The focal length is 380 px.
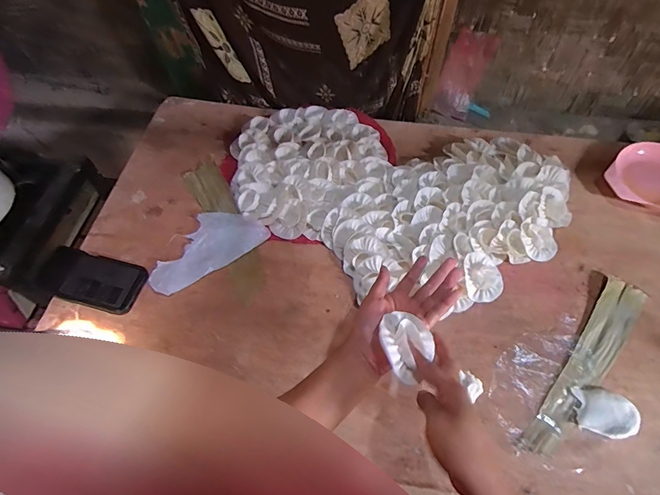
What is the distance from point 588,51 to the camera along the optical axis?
80.2 centimetres

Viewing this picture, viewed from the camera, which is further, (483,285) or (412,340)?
(483,285)

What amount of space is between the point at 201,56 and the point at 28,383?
2.080 feet

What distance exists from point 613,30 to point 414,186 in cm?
52.5

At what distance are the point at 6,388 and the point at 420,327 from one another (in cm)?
56.4

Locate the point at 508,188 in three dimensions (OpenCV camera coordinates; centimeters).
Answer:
(31.8, -10.5, 68.4)

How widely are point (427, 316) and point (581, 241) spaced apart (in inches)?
15.03

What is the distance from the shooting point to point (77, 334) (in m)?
0.564

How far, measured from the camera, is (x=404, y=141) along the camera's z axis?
0.784 m

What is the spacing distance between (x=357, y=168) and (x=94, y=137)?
0.694 metres

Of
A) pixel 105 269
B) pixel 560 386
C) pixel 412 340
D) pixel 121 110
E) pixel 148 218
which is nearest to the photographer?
pixel 412 340

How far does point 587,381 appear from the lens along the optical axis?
21.16 inches

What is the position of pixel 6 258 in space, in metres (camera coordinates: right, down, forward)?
(-0.594, 0.020, 0.710)

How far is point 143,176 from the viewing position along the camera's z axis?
2.374 ft

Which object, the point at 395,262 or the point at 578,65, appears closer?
the point at 395,262

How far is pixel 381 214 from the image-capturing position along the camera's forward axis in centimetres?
65.6

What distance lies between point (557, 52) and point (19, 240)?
1150 millimetres

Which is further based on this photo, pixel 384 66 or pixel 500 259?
pixel 384 66

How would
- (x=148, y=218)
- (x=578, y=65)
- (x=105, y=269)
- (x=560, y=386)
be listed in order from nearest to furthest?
(x=560, y=386), (x=105, y=269), (x=148, y=218), (x=578, y=65)

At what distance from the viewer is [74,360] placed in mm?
547

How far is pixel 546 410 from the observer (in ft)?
1.713

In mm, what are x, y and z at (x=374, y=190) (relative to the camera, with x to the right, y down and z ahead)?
(80, -103, 694)

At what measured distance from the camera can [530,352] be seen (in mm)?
560
